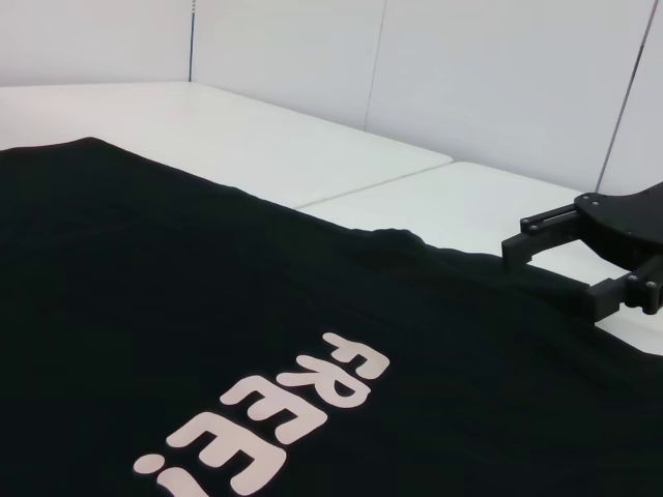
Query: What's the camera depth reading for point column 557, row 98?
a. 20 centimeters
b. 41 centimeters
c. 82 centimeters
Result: c
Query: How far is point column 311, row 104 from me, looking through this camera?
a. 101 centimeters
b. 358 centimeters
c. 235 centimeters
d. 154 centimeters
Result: a
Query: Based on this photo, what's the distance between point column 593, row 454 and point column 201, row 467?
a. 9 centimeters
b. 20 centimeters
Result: b
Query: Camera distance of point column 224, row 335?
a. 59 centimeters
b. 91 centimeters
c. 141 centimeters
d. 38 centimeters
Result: d
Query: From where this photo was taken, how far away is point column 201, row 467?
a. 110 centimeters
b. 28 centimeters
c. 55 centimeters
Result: b
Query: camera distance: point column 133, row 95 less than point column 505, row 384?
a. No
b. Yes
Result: a
